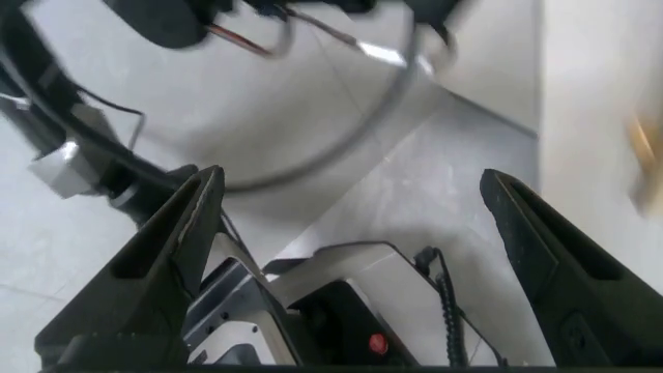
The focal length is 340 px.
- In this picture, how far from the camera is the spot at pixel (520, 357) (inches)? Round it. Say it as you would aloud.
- Twenty-four inches.
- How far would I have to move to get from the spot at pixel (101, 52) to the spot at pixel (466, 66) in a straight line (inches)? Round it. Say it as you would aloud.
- Twenty-six inches.
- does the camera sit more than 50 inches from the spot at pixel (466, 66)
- No.
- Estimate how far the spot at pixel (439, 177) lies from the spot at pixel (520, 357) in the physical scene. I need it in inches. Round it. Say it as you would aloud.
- Seventeen inches.
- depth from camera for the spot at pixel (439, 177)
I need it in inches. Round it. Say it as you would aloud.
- Thirty-four inches.
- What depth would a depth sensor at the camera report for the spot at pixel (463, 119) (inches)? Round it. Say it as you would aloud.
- Thirty-six inches.
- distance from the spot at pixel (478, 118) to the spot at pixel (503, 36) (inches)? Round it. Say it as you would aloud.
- Eleven inches.
